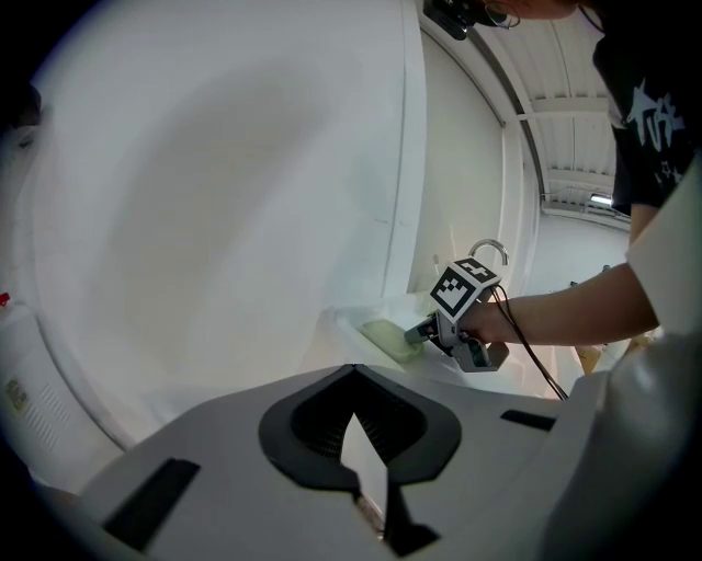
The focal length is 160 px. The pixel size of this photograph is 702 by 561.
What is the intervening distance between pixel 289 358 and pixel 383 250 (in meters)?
0.351

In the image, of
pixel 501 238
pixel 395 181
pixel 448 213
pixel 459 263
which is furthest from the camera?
pixel 501 238

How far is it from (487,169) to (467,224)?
0.693 m

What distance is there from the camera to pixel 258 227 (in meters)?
0.262

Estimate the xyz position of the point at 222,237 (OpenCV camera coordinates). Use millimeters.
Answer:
(-222, -72, 235)

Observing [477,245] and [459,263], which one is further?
[477,245]

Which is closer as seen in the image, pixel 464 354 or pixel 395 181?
pixel 464 354

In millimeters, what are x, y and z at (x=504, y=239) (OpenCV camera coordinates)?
(1671, -442, 1414)

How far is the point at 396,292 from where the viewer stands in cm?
46.6

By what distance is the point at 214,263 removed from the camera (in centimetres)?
23.8

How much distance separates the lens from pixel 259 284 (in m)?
0.287

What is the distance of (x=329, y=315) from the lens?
362 mm

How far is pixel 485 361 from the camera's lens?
0.200 meters

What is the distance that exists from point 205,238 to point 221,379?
308mm

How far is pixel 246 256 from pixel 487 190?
170.5 centimetres

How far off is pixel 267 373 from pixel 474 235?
1.415 meters

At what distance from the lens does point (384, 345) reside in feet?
0.979

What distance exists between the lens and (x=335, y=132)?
27.4 cm

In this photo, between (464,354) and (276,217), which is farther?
(276,217)

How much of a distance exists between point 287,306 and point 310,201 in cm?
21.5

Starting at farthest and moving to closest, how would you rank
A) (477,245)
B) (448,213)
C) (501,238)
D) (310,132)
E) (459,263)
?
(501,238)
(448,213)
(477,245)
(310,132)
(459,263)

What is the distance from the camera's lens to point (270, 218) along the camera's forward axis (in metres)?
0.268

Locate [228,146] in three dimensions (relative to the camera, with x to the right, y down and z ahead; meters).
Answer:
(-0.211, -0.228, 0.196)
